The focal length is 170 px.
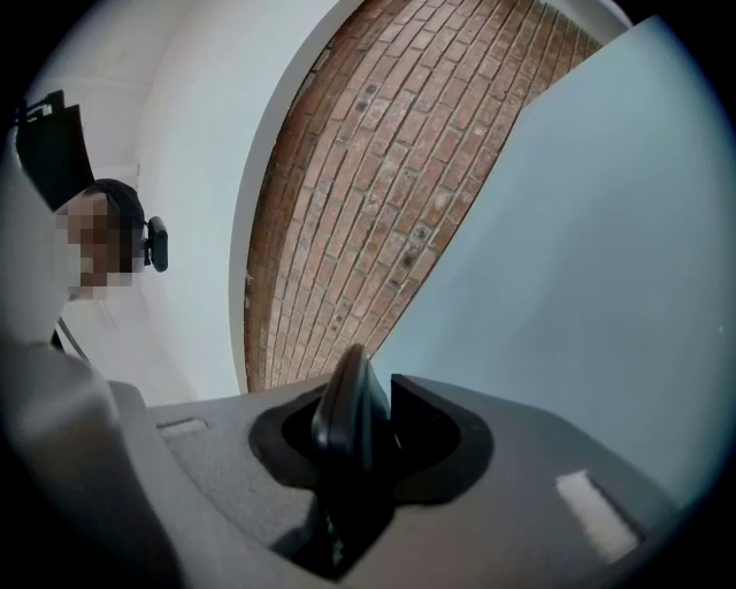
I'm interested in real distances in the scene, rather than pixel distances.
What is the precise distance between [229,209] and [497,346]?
0.768 metres

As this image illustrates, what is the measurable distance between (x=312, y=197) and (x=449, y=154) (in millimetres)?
437

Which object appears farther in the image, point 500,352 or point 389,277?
point 389,277

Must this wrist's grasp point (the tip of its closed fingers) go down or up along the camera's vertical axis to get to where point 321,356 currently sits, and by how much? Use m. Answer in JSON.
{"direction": "down", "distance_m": 0.267}

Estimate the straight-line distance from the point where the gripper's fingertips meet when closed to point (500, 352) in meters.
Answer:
0.212

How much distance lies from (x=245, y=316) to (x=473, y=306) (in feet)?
3.368

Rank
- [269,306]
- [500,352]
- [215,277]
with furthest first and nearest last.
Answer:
1. [269,306]
2. [215,277]
3. [500,352]

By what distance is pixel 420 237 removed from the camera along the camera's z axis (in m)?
0.504

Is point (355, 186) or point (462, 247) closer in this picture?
point (462, 247)

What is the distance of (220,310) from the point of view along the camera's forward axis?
25.70 inches

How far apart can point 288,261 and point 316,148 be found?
0.411 meters

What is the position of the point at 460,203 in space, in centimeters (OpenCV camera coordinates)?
(25.5, -25.1, 43.9)

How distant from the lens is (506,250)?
0.809 feet

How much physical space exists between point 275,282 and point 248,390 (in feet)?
4.166

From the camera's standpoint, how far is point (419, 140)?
0.394 meters

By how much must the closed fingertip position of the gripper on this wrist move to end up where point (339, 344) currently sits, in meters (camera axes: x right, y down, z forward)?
(-0.132, 0.186, 0.637)

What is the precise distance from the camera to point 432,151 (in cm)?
39.9

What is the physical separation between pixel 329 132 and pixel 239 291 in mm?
703

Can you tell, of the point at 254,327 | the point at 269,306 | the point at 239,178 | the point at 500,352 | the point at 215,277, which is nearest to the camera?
the point at 500,352

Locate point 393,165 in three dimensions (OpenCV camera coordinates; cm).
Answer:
(6.4, -36.0, 43.7)

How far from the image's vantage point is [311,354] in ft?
2.681

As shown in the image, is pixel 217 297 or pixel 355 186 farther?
pixel 217 297

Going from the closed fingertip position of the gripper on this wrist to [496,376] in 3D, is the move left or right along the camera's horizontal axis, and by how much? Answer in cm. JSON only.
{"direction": "right", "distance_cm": 17.9}

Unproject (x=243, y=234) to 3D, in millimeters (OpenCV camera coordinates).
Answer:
(-462, -203, 531)

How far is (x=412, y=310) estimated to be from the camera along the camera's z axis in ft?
1.836

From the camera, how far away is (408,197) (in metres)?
0.465

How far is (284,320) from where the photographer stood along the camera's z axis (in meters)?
0.762
